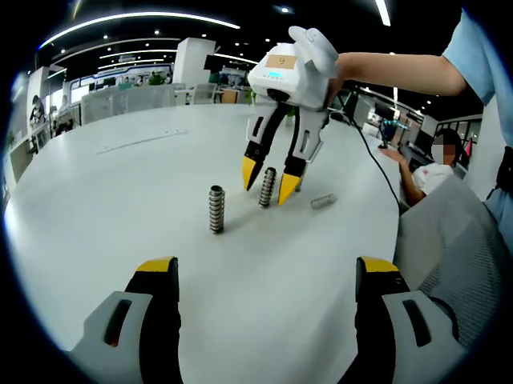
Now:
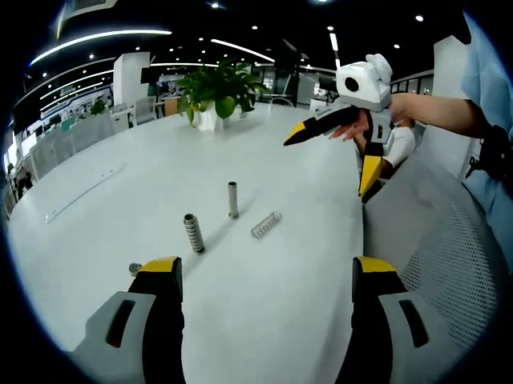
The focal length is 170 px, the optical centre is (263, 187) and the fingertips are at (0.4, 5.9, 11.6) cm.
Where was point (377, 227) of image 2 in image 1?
[408, 241]
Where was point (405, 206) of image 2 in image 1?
[432, 220]
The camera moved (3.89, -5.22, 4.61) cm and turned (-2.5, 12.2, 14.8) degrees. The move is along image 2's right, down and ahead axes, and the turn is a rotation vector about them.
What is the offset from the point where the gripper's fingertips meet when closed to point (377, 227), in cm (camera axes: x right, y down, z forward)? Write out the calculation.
Same point in image 1: (408, 241)
Lens distortion: too large to triangulate
Estimated depth ≈ 22.5 cm
Right of the camera ≈ 18.6 cm
Down from the camera ≈ 6.6 cm
From the fingertips = (right, down, depth) − fingertips = (18.6, 6.6, 22.5) − (0.4, 5.9, 11.6) = (18.2, 0.7, 10.9) cm
Between the fingers? no
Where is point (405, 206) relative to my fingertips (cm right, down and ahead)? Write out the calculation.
Same point in image 1: (432, 220)
Lens distortion: too large to triangulate
Estimated depth ≈ 18.8 cm
Right of the camera ≈ 21.3 cm
Down from the camera ≈ 3.0 cm
From the fingertips = (right, down, depth) − fingertips = (21.3, 3.0, 18.8) − (0.4, 5.9, 11.6) = (20.9, -2.9, 7.2) cm
Between the fingers? no
